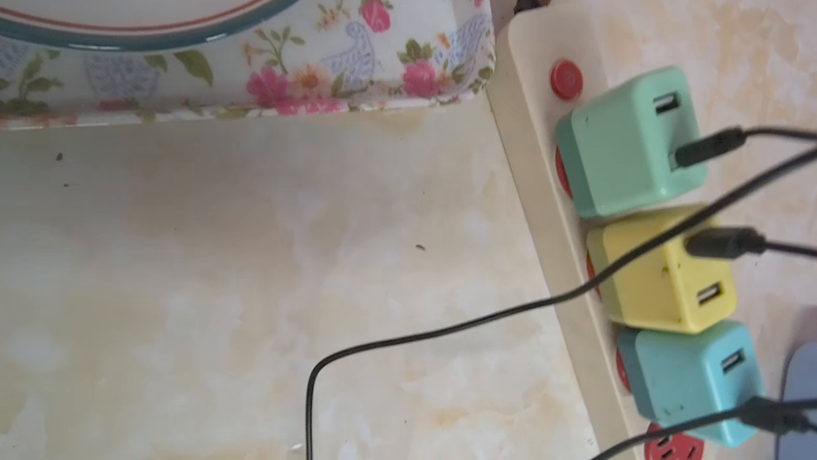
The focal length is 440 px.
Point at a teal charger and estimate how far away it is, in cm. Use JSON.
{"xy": [618, 137], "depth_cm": 15.5}
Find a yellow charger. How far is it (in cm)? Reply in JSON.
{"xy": [674, 291], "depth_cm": 15.3}
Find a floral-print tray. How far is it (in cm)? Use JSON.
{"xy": [385, 39], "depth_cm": 19.2}
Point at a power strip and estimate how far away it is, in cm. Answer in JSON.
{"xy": [549, 34], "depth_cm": 19.3}
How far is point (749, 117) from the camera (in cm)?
27.8
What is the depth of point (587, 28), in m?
0.200
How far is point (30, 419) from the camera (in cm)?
15.0
